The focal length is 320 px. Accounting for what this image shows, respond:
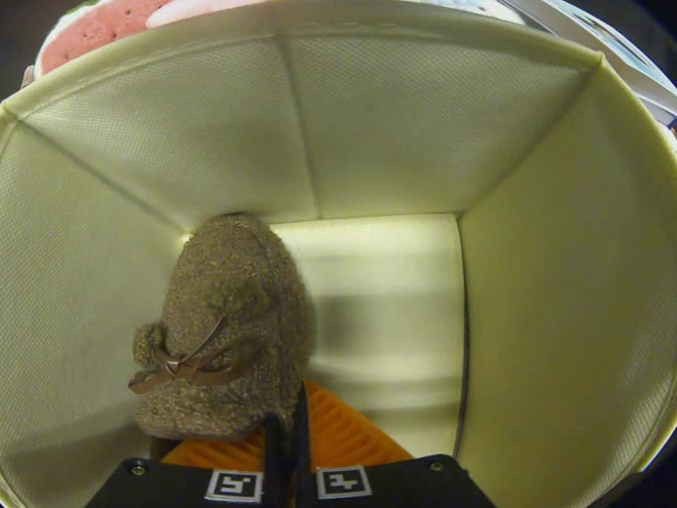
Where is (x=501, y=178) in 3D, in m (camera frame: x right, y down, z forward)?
(0.082, -0.042, 0.140)

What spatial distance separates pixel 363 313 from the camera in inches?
7.94

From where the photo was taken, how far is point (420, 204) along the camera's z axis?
17.8 centimetres

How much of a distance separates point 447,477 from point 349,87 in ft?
0.411

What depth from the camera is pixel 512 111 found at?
0.290 feet

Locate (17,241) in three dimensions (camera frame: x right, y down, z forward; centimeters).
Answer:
(-10.3, -0.6, 6.4)

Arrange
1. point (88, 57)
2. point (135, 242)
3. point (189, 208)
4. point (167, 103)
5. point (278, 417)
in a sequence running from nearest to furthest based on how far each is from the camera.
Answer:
point (88, 57) → point (167, 103) → point (278, 417) → point (135, 242) → point (189, 208)

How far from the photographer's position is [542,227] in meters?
0.113

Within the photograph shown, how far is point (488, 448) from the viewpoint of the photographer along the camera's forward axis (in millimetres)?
138

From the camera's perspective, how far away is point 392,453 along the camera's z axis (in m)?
0.079

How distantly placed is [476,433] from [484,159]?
0.179 m

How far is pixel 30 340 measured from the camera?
0.218ft

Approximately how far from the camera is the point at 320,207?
0.176m

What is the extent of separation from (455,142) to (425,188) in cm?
4.6

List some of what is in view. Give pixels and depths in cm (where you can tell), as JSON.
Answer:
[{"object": "book", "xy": [591, 43]}, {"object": "open storage box", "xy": [46, 287], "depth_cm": 7.8}]

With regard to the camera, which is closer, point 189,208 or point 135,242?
point 135,242

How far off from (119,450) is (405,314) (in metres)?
0.188

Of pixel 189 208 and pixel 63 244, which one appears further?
pixel 189 208
